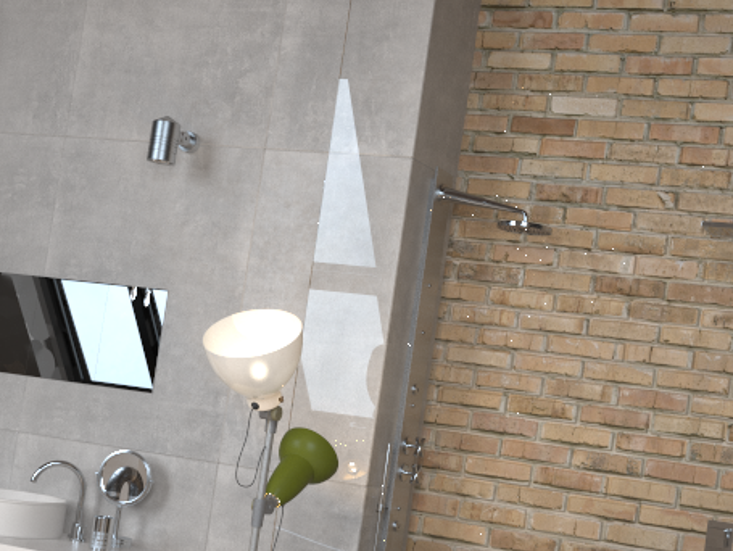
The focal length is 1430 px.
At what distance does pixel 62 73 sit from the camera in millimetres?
5569

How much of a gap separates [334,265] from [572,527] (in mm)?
1056

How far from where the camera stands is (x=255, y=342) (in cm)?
387

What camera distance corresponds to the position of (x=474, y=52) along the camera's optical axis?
13.7 feet

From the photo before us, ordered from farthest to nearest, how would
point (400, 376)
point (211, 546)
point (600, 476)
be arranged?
point (211, 546) > point (400, 376) > point (600, 476)

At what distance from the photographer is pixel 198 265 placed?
520 centimetres

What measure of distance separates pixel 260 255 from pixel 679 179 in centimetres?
174

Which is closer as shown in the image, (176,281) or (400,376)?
(400,376)

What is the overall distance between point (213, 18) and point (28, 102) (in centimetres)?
84

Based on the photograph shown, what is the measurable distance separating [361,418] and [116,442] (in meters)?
1.41

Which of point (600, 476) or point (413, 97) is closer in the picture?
point (600, 476)

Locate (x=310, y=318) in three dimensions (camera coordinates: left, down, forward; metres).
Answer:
(0.17, 0.13, 4.27)

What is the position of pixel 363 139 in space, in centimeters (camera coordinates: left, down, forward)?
(1, -41, 429)

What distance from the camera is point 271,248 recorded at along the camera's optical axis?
508 centimetres

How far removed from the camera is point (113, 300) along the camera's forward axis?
17.4ft

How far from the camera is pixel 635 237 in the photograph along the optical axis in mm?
3896

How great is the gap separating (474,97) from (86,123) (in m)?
1.92

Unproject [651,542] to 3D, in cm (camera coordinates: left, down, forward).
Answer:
(-76, 71, 375)

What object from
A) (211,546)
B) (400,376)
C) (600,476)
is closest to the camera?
(600,476)

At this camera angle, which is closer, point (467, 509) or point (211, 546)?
point (467, 509)

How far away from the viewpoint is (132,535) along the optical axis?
5139 millimetres

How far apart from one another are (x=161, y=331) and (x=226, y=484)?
2.02 ft

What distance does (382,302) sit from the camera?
418 cm
